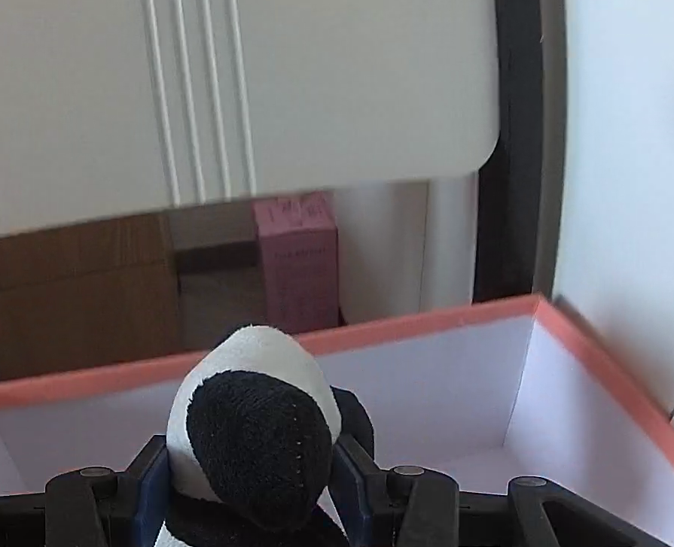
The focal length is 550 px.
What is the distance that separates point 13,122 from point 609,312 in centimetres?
29.9

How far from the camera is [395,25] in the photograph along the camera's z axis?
240 mm

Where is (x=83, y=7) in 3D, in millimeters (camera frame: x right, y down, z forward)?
(-104, -117, 205)

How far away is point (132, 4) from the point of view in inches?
8.27

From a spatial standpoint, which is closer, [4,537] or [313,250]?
[4,537]

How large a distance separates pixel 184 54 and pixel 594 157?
20.1cm

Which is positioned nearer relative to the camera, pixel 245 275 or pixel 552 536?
pixel 552 536

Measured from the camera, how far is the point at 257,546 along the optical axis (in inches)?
3.89

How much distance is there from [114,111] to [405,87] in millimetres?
133

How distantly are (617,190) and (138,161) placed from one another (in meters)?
0.224

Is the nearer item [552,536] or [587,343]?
[552,536]

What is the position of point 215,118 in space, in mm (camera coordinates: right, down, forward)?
(-52, -69, 239)

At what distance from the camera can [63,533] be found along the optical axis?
0.213ft

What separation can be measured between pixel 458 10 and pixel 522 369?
0.648 ft

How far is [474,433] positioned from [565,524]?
25.6 centimetres

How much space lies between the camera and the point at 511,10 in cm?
24.3

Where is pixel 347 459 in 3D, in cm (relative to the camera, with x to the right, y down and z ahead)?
(0.3, 3.7, 10.7)

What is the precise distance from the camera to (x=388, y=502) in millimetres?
92

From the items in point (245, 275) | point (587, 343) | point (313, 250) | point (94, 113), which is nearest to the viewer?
point (94, 113)

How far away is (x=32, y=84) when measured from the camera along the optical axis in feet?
0.692

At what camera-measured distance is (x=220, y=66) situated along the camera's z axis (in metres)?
0.230

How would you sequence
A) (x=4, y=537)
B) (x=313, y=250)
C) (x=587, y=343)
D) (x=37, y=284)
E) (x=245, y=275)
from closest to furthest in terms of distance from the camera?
1. (x=4, y=537)
2. (x=587, y=343)
3. (x=37, y=284)
4. (x=313, y=250)
5. (x=245, y=275)

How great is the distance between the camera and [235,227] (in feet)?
3.953
